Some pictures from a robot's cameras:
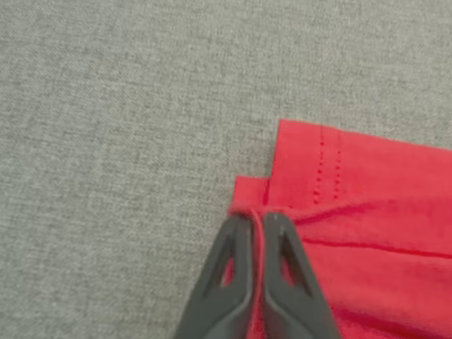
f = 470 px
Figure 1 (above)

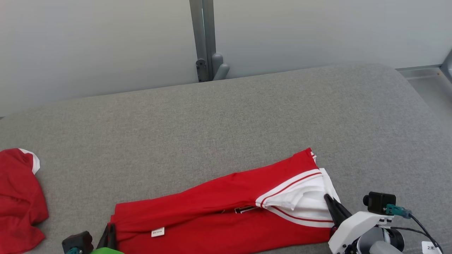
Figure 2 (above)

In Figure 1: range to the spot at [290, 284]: 8 centimetres
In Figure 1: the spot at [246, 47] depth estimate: 17 centimetres
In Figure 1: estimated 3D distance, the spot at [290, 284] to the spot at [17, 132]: 10 centimetres
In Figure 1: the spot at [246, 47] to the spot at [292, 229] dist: 10 centimetres
